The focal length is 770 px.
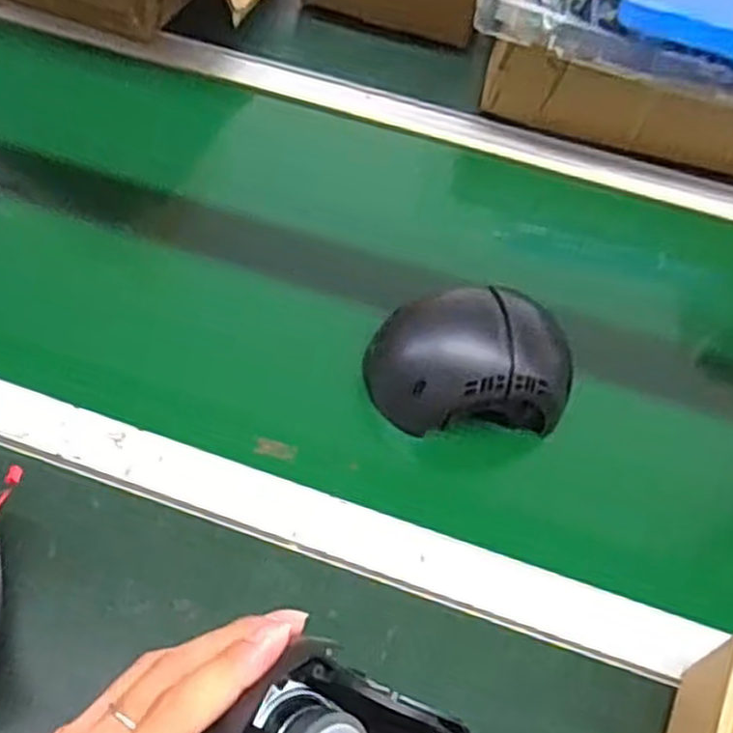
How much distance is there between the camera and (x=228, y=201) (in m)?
0.931

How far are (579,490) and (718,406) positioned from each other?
0.584 ft

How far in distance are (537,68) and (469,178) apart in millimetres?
124

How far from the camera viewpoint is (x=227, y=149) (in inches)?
34.77

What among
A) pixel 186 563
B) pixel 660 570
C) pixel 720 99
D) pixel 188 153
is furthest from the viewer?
pixel 660 570

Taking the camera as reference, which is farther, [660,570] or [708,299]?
[660,570]

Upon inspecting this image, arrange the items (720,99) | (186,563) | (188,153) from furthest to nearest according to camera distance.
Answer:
(188,153) → (720,99) → (186,563)

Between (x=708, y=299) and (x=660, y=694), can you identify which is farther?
(x=708, y=299)

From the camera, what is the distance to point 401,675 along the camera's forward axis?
1.318ft

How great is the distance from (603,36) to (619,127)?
0.073m

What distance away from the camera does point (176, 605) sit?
389mm

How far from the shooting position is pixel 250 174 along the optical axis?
2.947 feet

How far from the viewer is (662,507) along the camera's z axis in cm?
103.9

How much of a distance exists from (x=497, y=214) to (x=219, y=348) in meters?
0.378

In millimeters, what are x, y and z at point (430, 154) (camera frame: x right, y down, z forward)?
(50, -198, 842)

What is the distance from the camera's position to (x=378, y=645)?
409 mm

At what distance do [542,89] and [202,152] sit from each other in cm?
34.8

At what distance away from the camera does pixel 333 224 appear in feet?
3.072

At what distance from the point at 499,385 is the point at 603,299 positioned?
1.636 feet

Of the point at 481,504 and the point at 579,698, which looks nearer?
the point at 579,698

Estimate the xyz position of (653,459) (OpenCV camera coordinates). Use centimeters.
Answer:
(33.1, 12.4, 103.2)

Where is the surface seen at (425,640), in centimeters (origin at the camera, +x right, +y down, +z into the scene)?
(3.1, 15.1, 42.1)

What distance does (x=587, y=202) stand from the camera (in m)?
0.890
